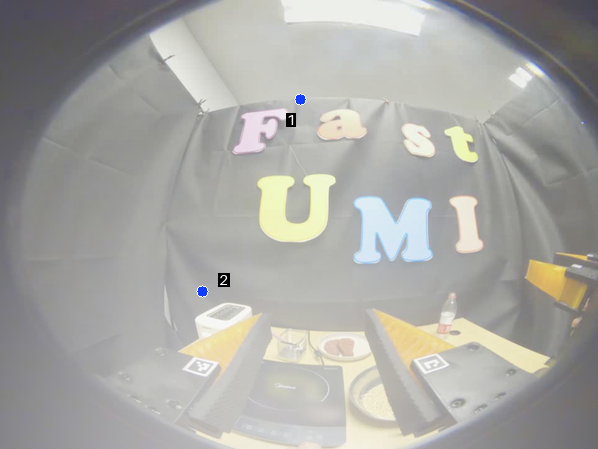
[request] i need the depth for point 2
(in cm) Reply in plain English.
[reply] I'd say 87.2 centimetres.
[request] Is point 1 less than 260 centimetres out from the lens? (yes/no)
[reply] Yes.
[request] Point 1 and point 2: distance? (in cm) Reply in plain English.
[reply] The distance is about 145.7 centimetres.
